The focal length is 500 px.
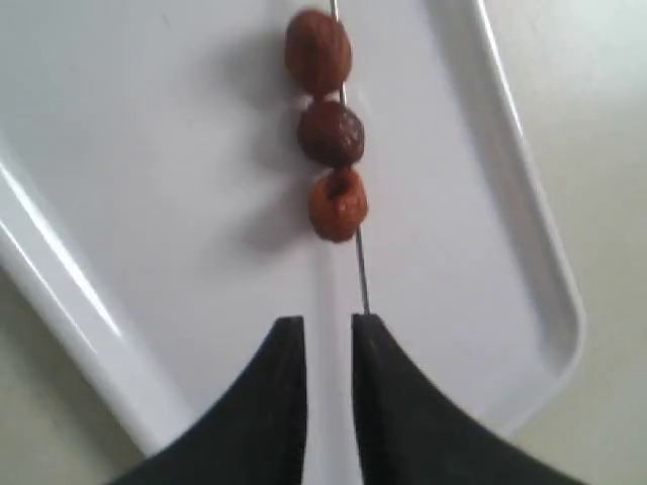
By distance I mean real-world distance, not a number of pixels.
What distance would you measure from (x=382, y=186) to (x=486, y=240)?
6.1 cm

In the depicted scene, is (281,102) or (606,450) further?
(606,450)

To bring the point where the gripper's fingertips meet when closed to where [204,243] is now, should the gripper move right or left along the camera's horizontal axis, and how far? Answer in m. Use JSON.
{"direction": "left", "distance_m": 0.043}

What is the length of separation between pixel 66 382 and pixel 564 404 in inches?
9.33

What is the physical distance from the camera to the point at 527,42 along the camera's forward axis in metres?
0.226

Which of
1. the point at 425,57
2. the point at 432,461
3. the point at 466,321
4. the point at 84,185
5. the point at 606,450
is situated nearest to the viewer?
the point at 432,461

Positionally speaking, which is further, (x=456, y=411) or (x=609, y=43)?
(x=609, y=43)

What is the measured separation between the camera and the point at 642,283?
278 millimetres

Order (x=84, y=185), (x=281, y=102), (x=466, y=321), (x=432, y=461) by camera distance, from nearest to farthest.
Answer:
(x=432, y=461), (x=84, y=185), (x=281, y=102), (x=466, y=321)

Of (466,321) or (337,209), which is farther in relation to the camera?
(466,321)

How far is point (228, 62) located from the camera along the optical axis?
171 mm

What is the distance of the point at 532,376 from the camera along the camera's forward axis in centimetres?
24.7

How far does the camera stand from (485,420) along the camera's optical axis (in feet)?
0.778

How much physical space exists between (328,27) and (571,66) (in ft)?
0.450

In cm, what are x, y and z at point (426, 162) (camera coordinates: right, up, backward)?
(4.4, 2.4, -20.9)

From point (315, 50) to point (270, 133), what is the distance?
0.033m

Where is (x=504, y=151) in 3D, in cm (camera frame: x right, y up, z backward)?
(8.2, 3.1, -22.3)

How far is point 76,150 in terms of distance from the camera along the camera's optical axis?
15.7cm

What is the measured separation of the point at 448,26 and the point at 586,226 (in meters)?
0.128

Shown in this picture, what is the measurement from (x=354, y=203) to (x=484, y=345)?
4.28 inches

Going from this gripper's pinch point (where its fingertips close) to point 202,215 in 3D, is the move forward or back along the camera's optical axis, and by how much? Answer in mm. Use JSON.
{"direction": "forward", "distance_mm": 55}

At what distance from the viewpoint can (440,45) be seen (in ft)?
0.670

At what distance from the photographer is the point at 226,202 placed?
0.177 m

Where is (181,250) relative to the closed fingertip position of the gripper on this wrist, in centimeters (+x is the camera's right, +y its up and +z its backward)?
(-5.0, 2.1, -5.4)

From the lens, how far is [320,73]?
16.8 cm

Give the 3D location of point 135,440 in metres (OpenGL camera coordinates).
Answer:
(-0.063, -0.075, -0.171)

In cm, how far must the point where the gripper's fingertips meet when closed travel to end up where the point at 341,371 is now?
9.0
